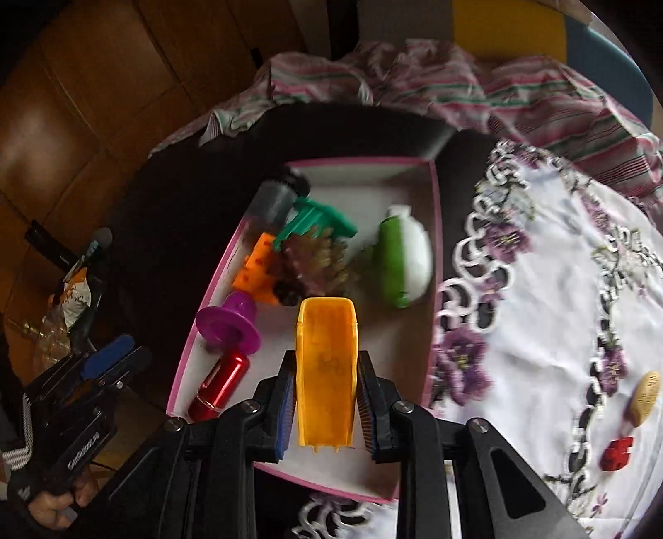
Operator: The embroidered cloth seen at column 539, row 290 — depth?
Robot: Approximately 172 mm.
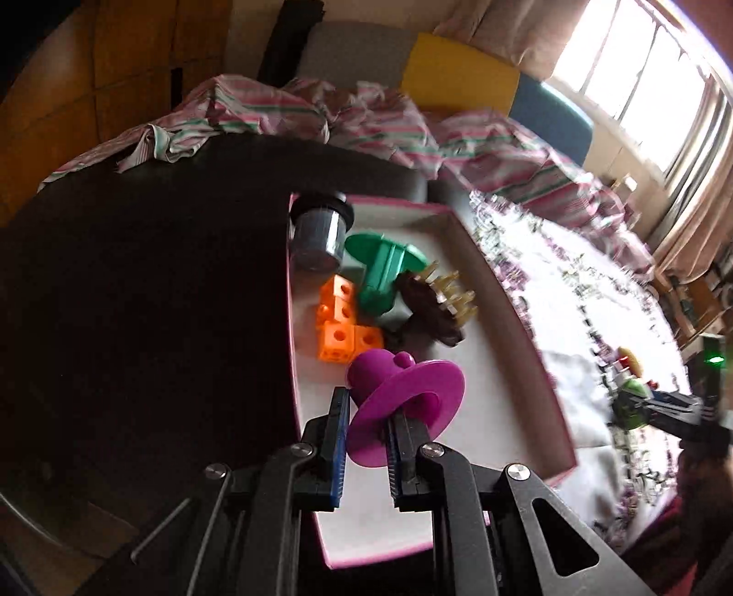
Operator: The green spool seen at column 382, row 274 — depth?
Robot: Approximately 203 mm.
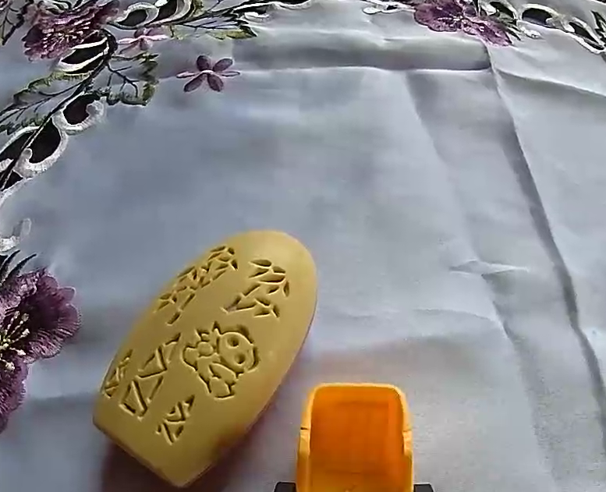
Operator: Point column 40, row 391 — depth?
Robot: Approximately 127 mm.
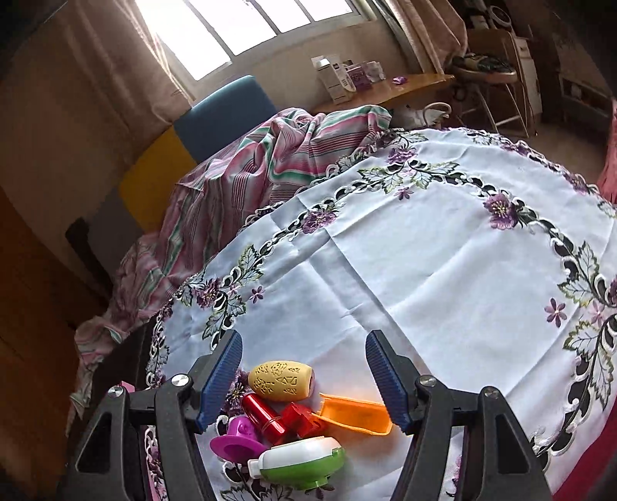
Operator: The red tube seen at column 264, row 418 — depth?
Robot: Approximately 190 mm.
